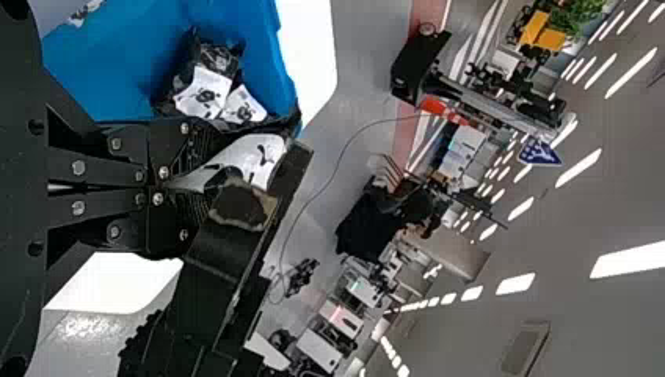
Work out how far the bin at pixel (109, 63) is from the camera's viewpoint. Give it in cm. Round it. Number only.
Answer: 32
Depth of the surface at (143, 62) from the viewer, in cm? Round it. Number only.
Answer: 34
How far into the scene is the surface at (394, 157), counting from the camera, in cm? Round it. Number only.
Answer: 548
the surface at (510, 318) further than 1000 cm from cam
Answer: No
